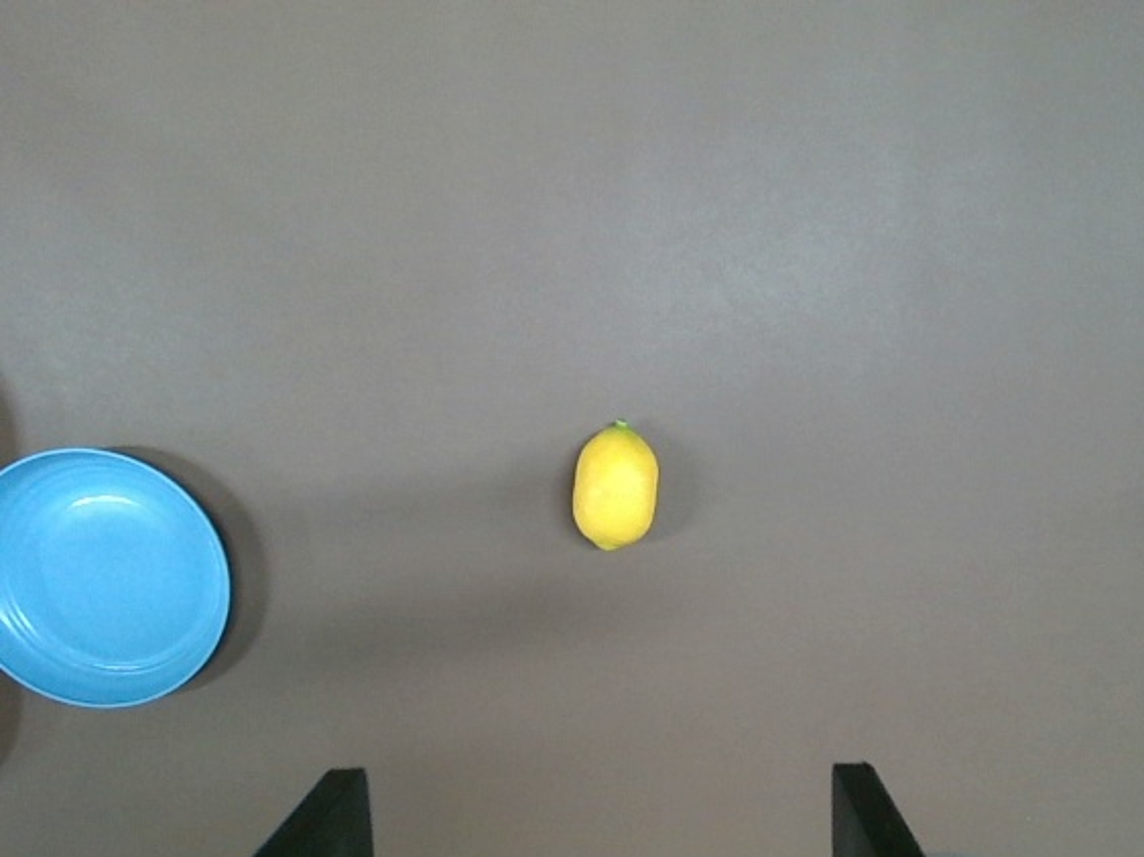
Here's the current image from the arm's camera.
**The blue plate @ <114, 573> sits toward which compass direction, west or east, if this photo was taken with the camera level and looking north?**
west

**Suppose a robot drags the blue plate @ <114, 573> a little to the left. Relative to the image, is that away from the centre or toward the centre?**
away from the centre

